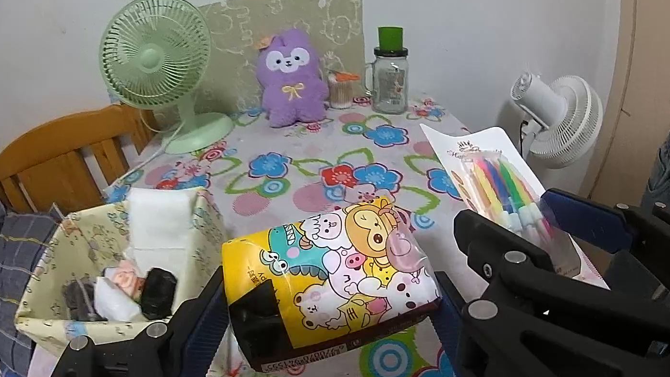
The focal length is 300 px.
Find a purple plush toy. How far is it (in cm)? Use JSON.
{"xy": [291, 78], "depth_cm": 56.5}
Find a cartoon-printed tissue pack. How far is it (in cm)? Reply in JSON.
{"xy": [331, 275], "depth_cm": 10.2}
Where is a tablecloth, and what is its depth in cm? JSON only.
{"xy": [279, 165], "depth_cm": 47.6}
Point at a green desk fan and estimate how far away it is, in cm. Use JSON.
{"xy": [156, 69], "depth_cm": 40.6}
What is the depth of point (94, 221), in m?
0.254
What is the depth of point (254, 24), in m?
0.588
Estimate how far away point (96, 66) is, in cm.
54.3
